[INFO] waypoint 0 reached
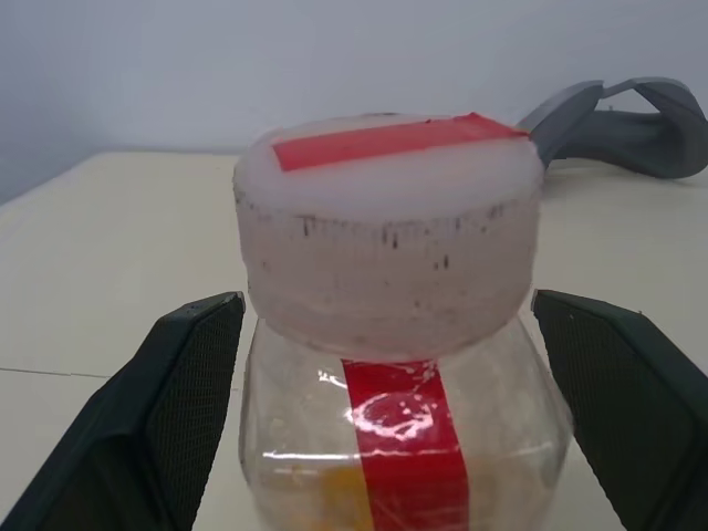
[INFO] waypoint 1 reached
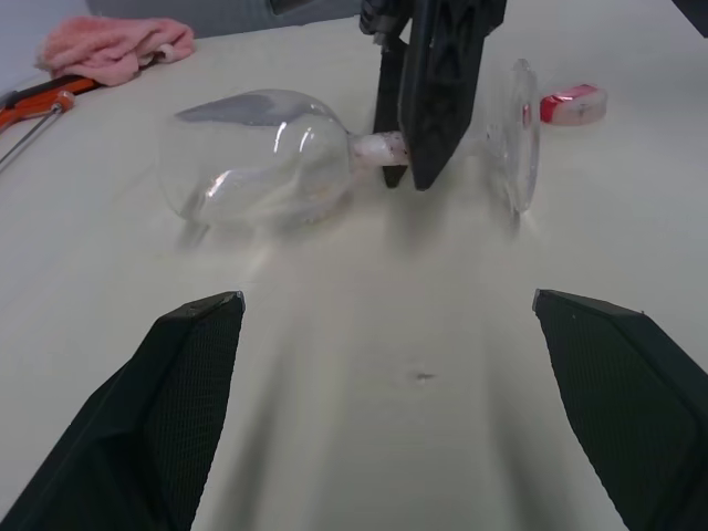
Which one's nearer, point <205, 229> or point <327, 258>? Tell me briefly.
Looks like point <327, 258>.
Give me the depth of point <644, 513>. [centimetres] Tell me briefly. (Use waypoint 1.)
It's about 6.6 cm away.
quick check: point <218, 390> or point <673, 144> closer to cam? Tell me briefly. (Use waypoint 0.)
Point <218, 390> is in front.
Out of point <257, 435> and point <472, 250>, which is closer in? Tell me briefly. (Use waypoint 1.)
Point <257, 435>.
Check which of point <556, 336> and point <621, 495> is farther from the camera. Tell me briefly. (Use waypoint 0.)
That would be point <556, 336>.
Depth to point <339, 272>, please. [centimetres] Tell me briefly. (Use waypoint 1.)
About 21.5 cm from the camera.
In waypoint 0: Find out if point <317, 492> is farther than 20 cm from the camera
no
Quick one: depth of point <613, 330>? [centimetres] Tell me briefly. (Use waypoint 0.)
Roughly 7.3 cm from the viewpoint.
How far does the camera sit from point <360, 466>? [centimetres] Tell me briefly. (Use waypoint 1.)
It's about 14.3 cm away.
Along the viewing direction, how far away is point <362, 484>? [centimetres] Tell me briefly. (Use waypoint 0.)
About 8.9 cm.
